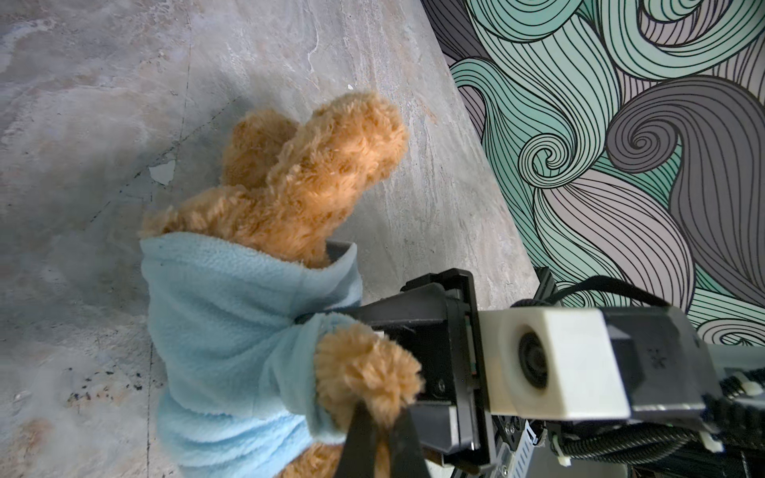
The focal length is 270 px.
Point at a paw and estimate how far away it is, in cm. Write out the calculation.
Position in the image: (365, 367)
Edges: (364, 325), (373, 417)
Size in pixels = sqrt((373 - 364)^2 + (417 - 325)^2) = 92 px
Actual size: about 2.8 cm
Depth = focal length * actual size / size in pixels = 270 * 2.8 / 92 = 8.2 cm
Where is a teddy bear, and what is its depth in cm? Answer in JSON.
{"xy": [243, 266], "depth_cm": 11.2}
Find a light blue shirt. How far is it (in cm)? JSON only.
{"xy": [240, 417], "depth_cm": 11.1}
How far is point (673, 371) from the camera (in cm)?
8.1
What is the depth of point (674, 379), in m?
0.080
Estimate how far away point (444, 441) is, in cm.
12.9
